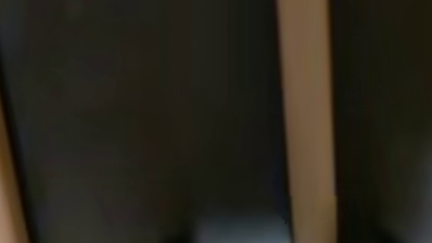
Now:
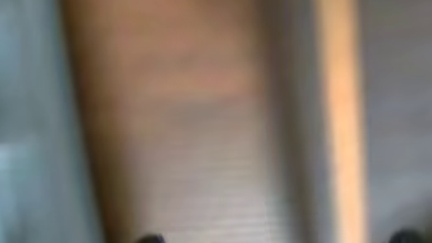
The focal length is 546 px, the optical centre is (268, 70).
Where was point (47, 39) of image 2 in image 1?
out of view
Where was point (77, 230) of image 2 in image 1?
out of view
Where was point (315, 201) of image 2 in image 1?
out of view
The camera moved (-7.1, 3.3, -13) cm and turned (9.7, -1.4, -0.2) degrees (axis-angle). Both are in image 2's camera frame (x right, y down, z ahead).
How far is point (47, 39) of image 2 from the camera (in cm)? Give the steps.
In image 1: out of view, so can't triangulate
Depth ≈ 19.7 cm
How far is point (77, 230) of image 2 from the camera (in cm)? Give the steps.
In image 1: out of view, so can't triangulate
Depth ≈ 19.3 cm
